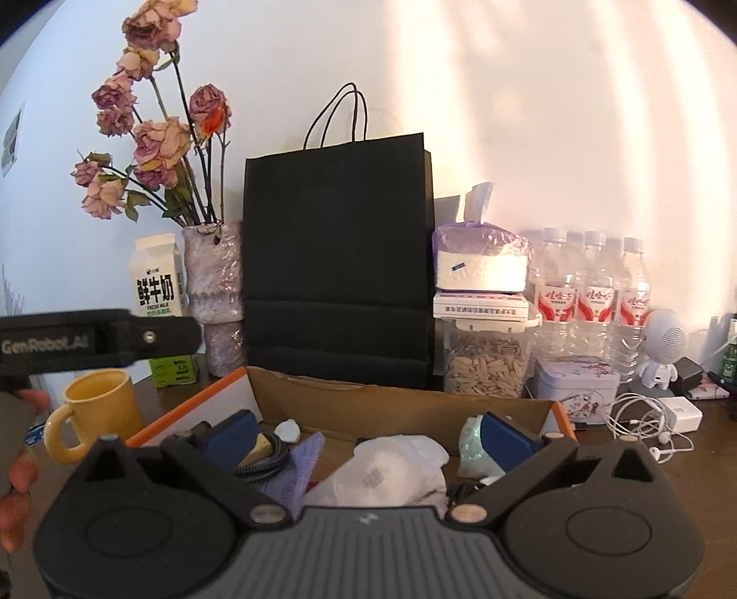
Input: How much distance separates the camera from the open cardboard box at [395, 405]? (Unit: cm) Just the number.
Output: 32.1
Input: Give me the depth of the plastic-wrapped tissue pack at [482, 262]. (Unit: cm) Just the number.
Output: 33.7
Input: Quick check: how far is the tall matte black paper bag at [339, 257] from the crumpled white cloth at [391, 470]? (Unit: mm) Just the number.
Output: 277
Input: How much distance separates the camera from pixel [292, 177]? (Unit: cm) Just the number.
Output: 39.8
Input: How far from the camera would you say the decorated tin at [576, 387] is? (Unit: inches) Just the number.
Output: 13.4
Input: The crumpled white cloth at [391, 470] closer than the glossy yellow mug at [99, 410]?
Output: Yes
